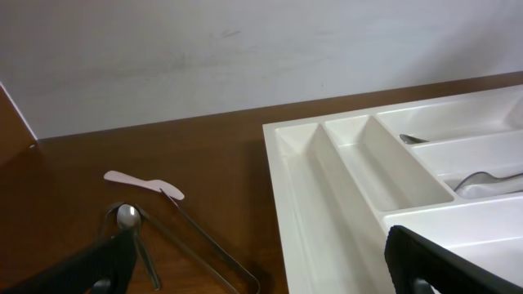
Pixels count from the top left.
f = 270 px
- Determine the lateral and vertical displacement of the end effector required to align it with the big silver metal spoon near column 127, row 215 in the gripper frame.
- left by 175mm / down by 158mm
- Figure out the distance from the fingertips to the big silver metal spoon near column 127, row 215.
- 308mm
